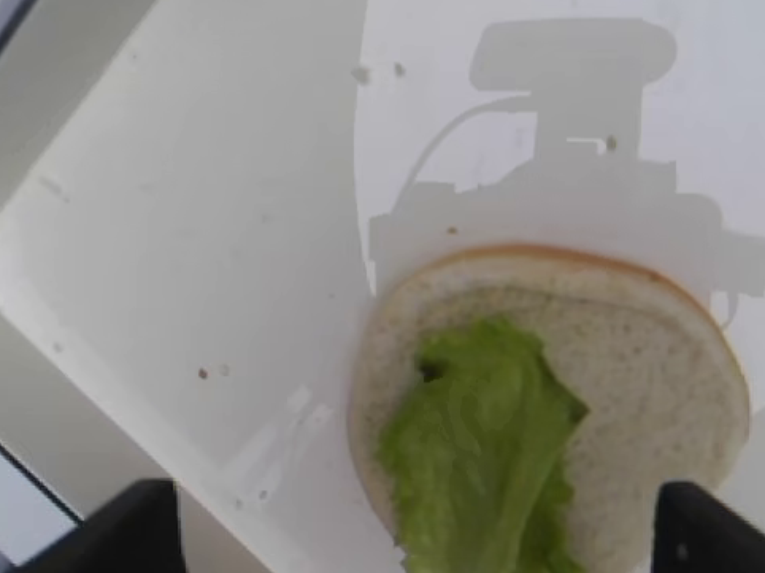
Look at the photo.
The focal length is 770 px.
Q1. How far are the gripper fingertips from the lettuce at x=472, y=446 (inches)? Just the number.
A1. 2

